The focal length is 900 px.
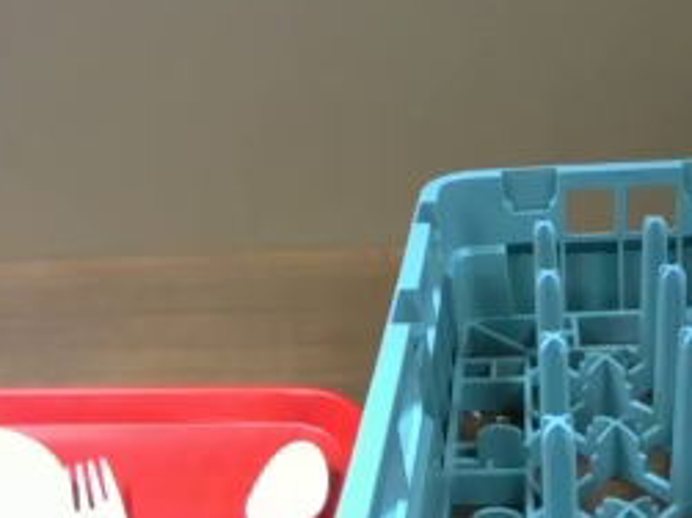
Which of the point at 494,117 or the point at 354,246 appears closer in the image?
the point at 494,117

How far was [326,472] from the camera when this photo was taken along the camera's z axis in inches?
15.84

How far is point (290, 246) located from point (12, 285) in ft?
0.641

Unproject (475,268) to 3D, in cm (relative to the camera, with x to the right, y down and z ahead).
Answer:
(7.1, 0.5, 48.2)

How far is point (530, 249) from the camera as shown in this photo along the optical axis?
0.481 metres

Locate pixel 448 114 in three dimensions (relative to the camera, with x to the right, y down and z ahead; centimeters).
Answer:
(7.0, -9.8, 59.8)

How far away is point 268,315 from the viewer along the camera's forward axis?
57.9 cm

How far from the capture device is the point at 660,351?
0.385 m

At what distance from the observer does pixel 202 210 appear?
0.664m

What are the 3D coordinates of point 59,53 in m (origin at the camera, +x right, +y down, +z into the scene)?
(-0.188, -0.138, 0.632)

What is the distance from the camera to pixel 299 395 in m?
0.456

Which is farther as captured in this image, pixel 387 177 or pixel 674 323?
pixel 387 177

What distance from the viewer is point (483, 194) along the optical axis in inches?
18.51

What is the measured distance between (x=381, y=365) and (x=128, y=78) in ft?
1.281

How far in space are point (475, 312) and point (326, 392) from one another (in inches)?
3.77

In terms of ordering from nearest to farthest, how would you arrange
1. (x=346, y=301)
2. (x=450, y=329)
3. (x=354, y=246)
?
(x=450, y=329) < (x=346, y=301) < (x=354, y=246)

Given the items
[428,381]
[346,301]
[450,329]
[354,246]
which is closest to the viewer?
[428,381]

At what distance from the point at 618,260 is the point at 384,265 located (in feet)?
0.627

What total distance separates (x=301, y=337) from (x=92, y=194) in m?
0.220

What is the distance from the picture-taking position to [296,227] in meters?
0.657

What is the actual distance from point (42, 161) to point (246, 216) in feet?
0.485

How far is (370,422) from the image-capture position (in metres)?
0.280

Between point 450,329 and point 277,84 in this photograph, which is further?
point 277,84
